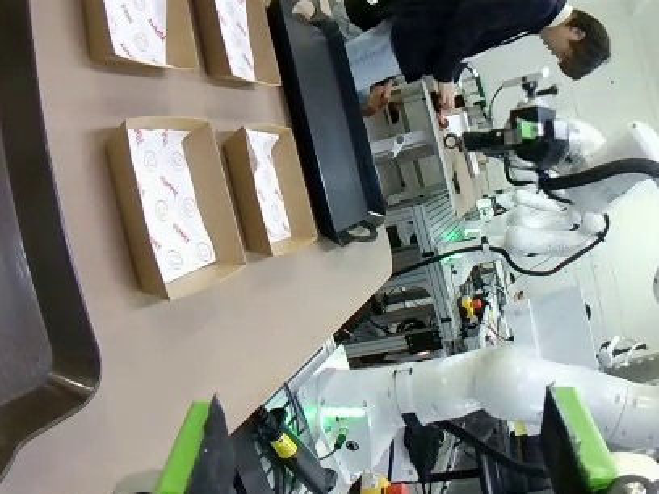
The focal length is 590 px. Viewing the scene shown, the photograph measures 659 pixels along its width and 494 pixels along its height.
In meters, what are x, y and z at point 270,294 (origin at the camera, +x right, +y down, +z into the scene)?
(-0.066, 0.053, 0.650)

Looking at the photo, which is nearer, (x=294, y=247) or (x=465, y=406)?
(x=294, y=247)

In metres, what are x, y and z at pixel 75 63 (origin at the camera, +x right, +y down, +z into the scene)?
(-0.204, -0.140, 0.417)

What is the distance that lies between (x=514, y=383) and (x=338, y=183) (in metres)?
0.427

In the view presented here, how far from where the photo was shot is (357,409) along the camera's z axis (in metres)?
0.990

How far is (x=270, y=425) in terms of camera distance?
2.715ft

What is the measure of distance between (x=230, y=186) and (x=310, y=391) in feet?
1.668

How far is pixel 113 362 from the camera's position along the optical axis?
1.322 ft

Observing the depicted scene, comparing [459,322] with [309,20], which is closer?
[309,20]

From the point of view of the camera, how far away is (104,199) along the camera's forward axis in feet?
1.414

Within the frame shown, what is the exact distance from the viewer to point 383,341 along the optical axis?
265.9cm

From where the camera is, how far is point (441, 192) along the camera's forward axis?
290.7cm

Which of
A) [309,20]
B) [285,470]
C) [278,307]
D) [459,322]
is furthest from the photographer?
[459,322]

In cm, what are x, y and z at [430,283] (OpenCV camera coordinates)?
(43.0, 15.8, 247.8)

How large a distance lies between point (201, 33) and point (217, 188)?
0.194m

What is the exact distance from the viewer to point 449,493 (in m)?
4.020

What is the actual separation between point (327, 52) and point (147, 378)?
73.0 centimetres

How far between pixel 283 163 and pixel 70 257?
0.431 meters

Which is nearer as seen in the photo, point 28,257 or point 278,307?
point 28,257

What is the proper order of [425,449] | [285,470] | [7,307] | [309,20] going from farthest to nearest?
[425,449]
[309,20]
[285,470]
[7,307]

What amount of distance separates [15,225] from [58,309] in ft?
0.197

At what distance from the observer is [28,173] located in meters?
0.341

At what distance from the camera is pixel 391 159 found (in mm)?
2913
